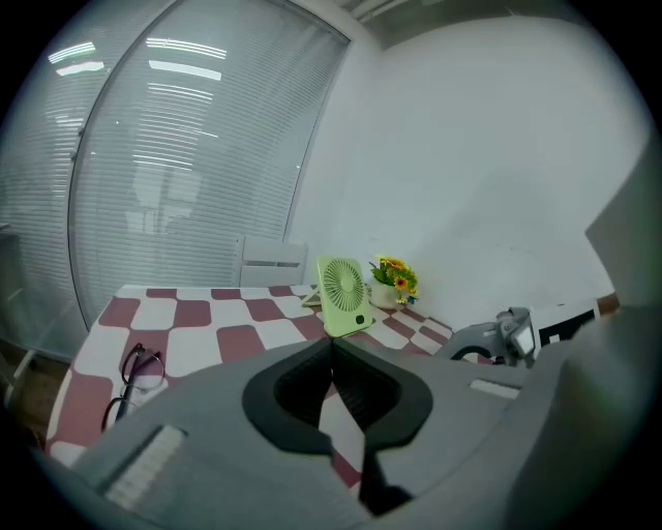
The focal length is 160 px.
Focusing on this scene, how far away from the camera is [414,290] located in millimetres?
467

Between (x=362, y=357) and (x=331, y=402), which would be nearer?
(x=362, y=357)

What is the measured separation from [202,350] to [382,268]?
477 mm

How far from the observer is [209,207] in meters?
0.529

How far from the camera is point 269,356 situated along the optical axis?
76 mm

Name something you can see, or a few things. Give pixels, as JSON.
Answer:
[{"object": "glass partition", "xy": [177, 125]}]

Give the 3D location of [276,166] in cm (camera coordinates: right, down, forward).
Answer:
(-25.2, -44.9, 63.6)

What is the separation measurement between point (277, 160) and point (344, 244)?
1.753 feet

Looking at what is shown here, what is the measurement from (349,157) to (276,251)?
675 mm

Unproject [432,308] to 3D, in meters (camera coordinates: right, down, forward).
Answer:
(0.358, 0.163, 0.482)

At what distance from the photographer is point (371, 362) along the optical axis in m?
0.070

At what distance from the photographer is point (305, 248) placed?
2.739 feet

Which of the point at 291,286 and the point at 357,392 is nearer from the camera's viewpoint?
the point at 357,392

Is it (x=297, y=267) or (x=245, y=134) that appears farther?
(x=297, y=267)

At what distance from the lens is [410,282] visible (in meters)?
0.459

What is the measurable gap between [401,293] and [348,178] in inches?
27.92

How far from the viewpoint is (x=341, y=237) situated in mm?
851

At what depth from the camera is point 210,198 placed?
52.0 cm
